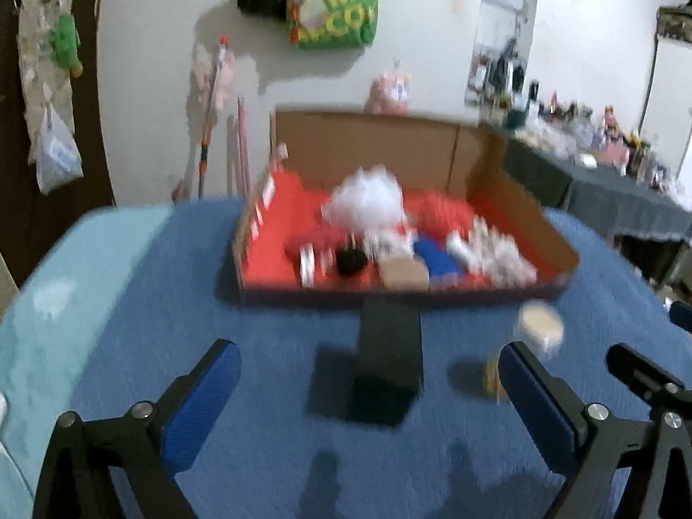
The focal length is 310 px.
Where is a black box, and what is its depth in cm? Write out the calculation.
Position in the image: (389, 362)
Opposite edges: (356, 359), (423, 369)
Apparent size = √((423 - 356)² + (369 - 359)²) = 68 px
Physical size ≈ 4.1 cm
Distance from the camera = focal length · physical size / apparent size = 310 · 4.1 / 68 = 18.7 cm
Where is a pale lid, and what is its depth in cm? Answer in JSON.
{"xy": [538, 331], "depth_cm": 19.4}
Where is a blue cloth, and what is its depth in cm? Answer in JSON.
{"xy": [437, 255], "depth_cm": 35.3}
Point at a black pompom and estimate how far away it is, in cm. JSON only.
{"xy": [352, 260], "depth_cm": 31.3}
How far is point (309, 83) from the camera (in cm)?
113.6
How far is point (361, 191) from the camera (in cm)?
35.5
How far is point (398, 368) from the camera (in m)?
0.176
